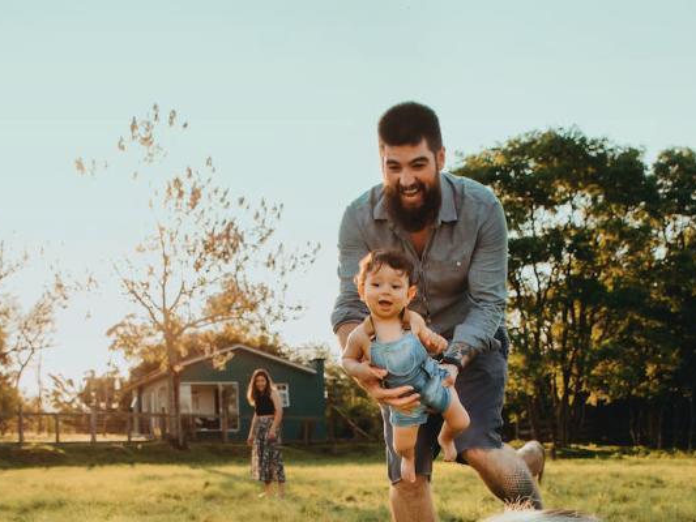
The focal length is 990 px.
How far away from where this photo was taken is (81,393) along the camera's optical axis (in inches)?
2644

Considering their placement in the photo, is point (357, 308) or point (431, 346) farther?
point (357, 308)

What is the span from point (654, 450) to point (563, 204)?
1013cm

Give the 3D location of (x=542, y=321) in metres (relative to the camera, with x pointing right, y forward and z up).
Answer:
(7.30, 37.12, -2.28)

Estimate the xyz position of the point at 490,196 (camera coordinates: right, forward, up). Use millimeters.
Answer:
(762, 5293, 346)

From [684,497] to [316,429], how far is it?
37281 mm

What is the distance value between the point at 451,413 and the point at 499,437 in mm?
1004

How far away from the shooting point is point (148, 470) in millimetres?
21739

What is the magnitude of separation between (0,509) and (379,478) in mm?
7653

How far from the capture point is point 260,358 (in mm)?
50396

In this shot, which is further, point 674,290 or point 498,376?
point 674,290

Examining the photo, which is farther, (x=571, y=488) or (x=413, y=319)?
(x=571, y=488)

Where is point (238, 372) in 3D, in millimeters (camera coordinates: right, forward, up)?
(-5553, 50151, -5652)

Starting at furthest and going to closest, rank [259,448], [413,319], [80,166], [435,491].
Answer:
[80,166]
[259,448]
[435,491]
[413,319]

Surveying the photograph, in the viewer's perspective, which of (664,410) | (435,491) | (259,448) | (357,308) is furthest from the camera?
(664,410)

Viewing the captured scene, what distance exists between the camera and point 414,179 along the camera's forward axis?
4713 mm

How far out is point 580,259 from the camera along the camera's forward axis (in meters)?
36.6

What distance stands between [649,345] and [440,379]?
34283 millimetres

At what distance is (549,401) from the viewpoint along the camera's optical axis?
41.0 m

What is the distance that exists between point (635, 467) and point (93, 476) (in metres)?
11.1

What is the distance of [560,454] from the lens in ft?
115

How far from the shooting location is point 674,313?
3713cm

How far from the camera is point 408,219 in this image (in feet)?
16.4
